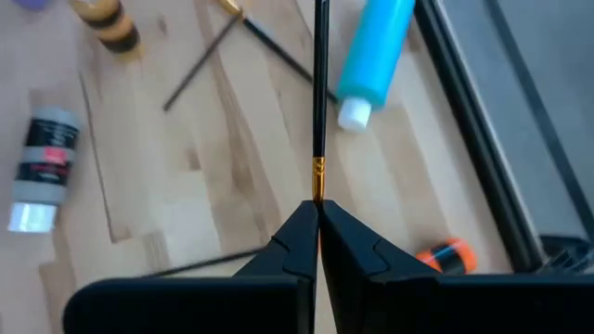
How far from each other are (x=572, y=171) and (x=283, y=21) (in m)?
1.59

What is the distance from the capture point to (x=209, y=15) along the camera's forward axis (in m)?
0.31

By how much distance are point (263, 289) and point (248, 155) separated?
25.9 centimetres

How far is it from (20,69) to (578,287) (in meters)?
0.39

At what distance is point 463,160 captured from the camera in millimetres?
319

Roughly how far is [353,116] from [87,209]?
247 mm

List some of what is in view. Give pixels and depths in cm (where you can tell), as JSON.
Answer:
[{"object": "gold ferrule", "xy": [317, 170], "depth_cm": 10.2}, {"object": "thin dark paintbrush", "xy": [320, 83]}]

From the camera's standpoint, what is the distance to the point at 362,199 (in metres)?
0.30

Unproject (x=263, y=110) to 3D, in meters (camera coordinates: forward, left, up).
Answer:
(0.300, 0.032, 0.053)

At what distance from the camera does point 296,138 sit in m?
0.30

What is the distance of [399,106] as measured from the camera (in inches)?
12.67

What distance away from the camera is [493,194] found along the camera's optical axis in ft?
1.01

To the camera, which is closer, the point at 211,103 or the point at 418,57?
the point at 211,103

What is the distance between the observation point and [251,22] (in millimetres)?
314

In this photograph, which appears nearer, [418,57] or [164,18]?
[164,18]

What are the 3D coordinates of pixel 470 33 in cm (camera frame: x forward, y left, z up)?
(139.2, -81.0, 60.7)

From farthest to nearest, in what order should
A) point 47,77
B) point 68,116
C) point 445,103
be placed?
1. point 445,103
2. point 47,77
3. point 68,116

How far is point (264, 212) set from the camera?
0.922 ft
